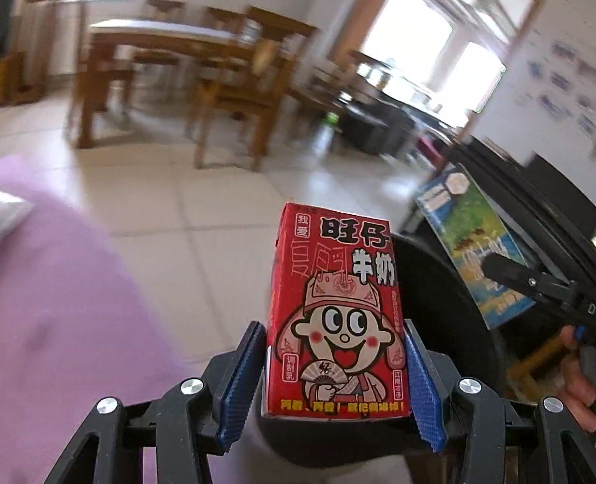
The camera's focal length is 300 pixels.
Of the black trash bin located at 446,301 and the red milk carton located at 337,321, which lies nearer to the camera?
The red milk carton.
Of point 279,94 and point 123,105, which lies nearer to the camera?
Point 279,94.
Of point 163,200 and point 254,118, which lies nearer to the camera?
Point 163,200.
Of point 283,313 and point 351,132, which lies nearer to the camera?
Point 283,313.
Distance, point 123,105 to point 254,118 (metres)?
Around 1.17 m.
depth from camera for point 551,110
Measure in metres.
Around 1.33 m.
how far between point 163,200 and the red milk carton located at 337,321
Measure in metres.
Around 1.50 m.
